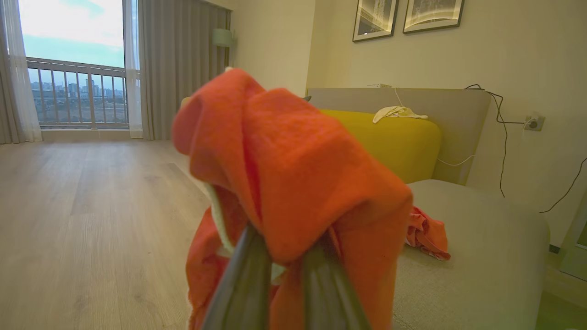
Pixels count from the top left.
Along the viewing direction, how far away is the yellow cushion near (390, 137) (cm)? 139.0 cm
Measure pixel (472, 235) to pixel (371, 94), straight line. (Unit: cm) 135.7 cm
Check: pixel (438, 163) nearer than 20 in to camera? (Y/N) N
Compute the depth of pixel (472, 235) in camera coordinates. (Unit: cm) 59.7 cm
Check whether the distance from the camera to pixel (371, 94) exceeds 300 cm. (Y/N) N
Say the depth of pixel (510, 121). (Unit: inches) 52.6 in
